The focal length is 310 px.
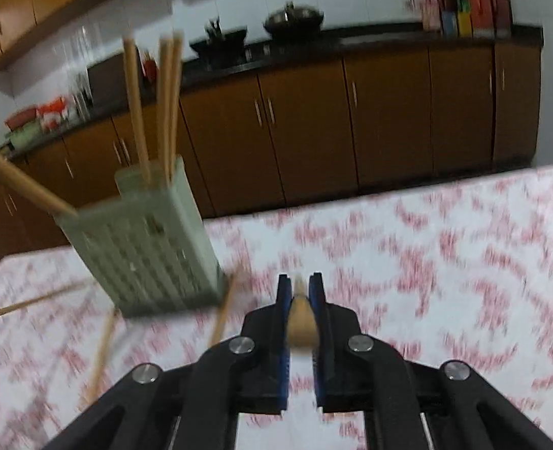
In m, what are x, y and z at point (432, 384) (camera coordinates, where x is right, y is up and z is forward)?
(0.038, -0.041, 0.064)

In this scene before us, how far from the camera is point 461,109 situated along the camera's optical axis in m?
1.28

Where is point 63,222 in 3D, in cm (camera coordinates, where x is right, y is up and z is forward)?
(-19.9, -0.1, 24.2)

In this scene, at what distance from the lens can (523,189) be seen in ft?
1.16

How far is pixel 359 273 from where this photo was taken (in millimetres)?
313

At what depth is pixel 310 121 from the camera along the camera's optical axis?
4.480ft

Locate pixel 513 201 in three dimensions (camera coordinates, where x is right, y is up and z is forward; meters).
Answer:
(0.326, 0.028, 0.339)

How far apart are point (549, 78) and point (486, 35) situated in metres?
0.43

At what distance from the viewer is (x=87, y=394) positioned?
23.8 centimetres

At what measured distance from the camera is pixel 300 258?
0.35 metres

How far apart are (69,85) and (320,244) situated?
222.8cm

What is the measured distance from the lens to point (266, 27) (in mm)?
1354

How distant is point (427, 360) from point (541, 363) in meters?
0.10

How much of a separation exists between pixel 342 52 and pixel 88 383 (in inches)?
54.61

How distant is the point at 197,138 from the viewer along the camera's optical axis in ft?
4.65

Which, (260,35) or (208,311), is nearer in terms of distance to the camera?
(208,311)

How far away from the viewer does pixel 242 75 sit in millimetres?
1253

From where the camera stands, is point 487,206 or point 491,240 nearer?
point 491,240

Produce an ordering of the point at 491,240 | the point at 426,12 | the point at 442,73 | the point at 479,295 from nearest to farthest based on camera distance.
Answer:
the point at 479,295, the point at 491,240, the point at 442,73, the point at 426,12

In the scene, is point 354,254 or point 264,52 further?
point 264,52

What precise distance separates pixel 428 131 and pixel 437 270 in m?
1.32

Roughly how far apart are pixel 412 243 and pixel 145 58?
1985 millimetres

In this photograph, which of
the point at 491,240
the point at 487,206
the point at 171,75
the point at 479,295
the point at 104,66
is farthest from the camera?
the point at 104,66
